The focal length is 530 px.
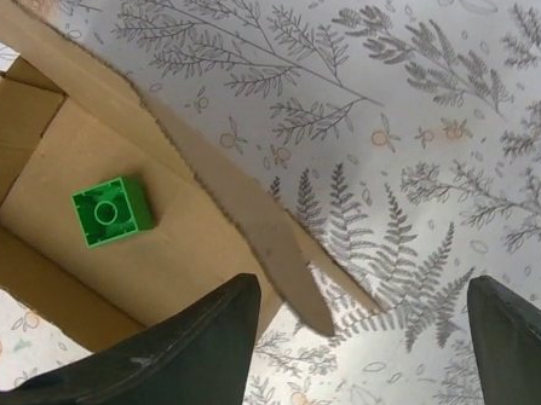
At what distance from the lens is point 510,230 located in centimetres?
27.5

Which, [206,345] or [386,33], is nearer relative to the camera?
[206,345]

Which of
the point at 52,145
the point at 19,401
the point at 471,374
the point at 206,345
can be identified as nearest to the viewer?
the point at 19,401

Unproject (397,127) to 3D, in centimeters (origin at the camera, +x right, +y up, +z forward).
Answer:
(7.2, 4.3, 29.1)

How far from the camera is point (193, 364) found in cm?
9.6

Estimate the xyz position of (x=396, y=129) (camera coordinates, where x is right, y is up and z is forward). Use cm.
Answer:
(7.2, 4.1, 29.1)

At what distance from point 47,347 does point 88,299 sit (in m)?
0.049

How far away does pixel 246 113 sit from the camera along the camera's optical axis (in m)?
0.313

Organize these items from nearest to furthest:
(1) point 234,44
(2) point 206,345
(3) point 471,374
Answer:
1. (2) point 206,345
2. (3) point 471,374
3. (1) point 234,44

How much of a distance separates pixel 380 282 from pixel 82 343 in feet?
0.528

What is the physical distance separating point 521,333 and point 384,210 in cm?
20.4

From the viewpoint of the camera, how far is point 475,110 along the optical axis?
280 mm

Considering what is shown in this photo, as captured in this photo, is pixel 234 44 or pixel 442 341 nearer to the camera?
pixel 442 341

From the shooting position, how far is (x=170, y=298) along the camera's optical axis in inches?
12.82

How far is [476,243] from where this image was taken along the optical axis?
0.280 metres

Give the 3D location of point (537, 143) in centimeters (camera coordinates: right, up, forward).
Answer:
(14.8, 3.3, 27.1)

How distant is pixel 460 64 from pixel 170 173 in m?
0.179

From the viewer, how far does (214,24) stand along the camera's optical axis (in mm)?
317

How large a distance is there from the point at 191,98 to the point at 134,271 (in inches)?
4.27

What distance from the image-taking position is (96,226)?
321 mm

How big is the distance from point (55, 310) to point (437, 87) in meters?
0.244

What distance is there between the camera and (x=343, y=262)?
11.79 inches

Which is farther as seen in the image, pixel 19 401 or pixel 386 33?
pixel 386 33
